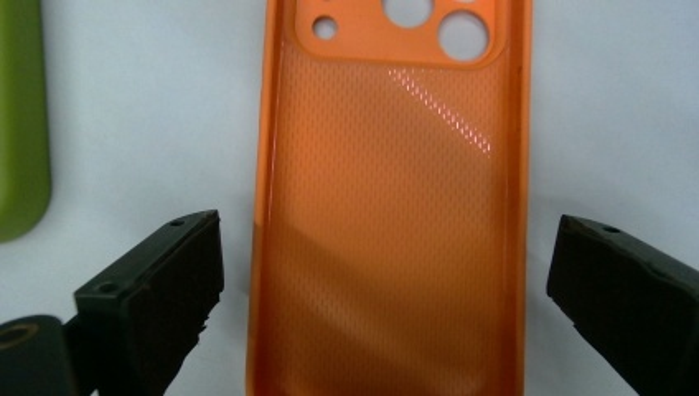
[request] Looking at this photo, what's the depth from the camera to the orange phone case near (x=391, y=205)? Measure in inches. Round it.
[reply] 4
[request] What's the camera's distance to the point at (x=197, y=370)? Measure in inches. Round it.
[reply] 4
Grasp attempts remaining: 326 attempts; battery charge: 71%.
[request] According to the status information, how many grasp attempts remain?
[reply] 326 attempts.
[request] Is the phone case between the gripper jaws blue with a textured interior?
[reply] No, the phone case between the gripper jaws is orange, although its interior is textured.
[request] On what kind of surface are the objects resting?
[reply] A plain white surface.
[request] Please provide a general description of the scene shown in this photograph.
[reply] An orange phone case with round camera openings lies on a plain white surface between two black gripper jaws. Part of a green object with a rounded corner is visible at the left edge.
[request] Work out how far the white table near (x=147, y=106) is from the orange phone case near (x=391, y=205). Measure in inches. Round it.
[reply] 3
